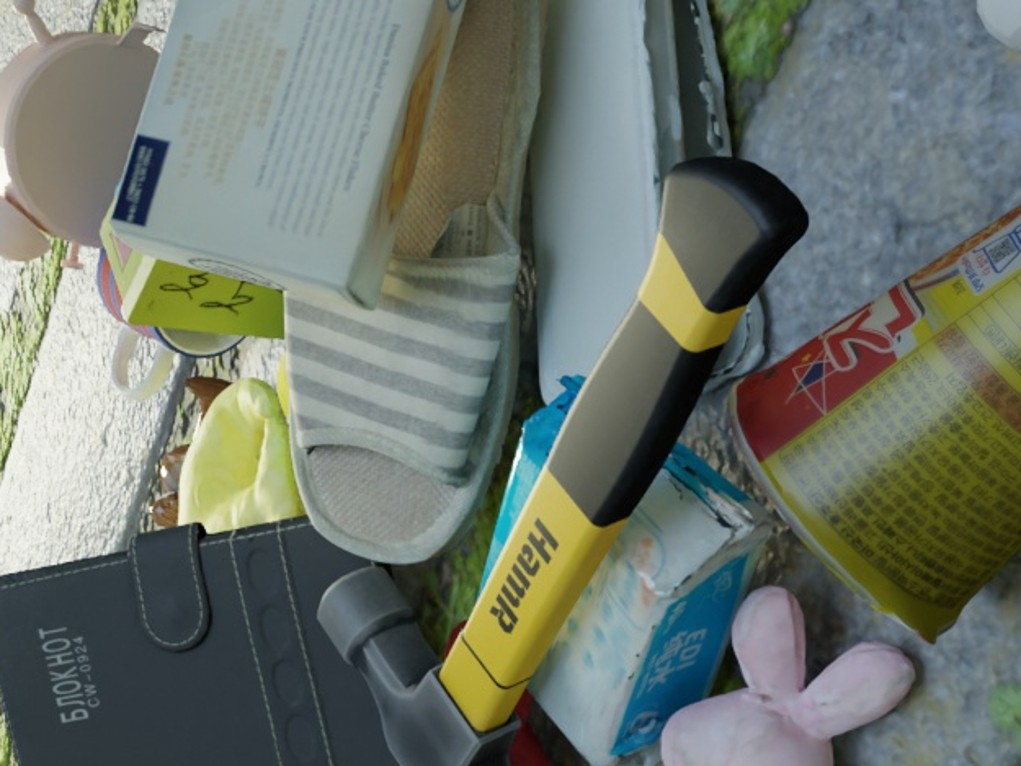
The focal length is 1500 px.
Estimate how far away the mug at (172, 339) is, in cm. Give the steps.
Endpoints: (100, 249), (242, 340)
Real span ≈ 10.0 cm
Apparent span = √((242 − 100)² + (340 − 249)²) = 169 px
Distance = focal length × real span / apparent span = 1500 × 10.0 / 169 = 88.8 cm
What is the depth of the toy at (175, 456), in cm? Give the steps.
Endpoints: (209, 376), (154, 526)
Real span ≈ 9.6 cm
Apparent span = √((209 − 154)² + (526 − 376)²) = 160 px
Distance = focal length × real span / apparent span = 1500 × 9.6 / 160 = 90.0 cm
